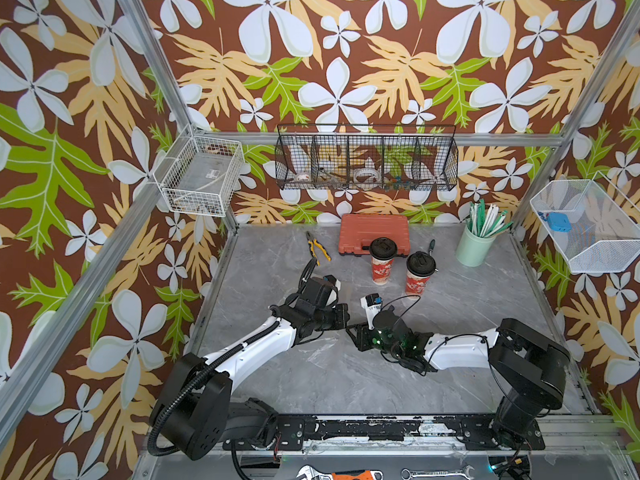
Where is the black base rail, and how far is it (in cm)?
(307, 432), 76.2 cm
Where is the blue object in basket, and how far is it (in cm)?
(557, 222), 87.2 cm
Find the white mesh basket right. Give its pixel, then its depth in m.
(607, 233), 0.793 m
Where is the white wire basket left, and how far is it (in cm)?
(199, 175), 87.1 cm
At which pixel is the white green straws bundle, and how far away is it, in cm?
(484, 219), 102.4 cm
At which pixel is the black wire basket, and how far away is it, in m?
(315, 156), 0.982 m
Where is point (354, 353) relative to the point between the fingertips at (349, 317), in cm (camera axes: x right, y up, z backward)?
1.4, -11.5, -2.6
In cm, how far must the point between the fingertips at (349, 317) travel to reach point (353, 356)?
12.5
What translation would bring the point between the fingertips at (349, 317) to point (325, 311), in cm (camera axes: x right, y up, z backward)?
-5.6, 4.1, 12.4
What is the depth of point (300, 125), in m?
0.931
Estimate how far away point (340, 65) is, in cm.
79.5
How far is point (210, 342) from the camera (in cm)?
91.8
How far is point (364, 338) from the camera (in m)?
0.766
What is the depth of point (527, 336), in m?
0.496
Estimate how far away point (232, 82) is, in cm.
83.5
